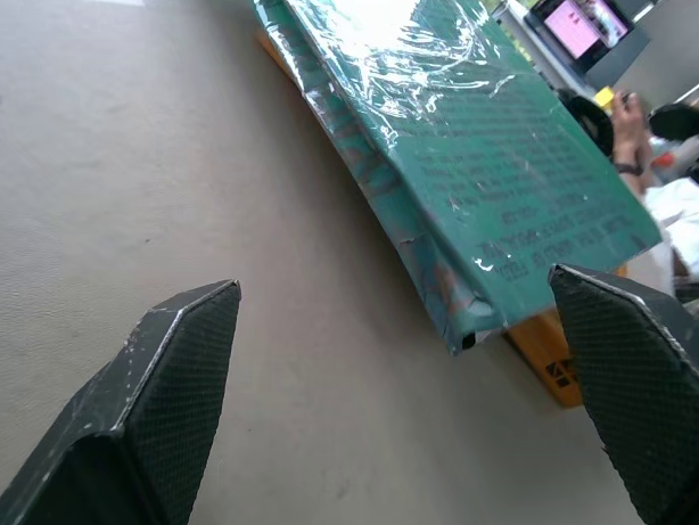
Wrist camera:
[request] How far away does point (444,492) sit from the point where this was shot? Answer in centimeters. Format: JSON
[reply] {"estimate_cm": 12.4}
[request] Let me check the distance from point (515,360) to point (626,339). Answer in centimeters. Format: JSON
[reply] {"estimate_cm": 11.4}
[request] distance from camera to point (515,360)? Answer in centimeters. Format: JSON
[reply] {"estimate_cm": 18.0}
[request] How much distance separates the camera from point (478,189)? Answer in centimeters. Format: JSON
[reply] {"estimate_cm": 15.8}
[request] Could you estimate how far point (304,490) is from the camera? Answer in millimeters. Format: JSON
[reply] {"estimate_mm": 102}
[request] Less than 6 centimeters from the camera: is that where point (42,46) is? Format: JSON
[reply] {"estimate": false}
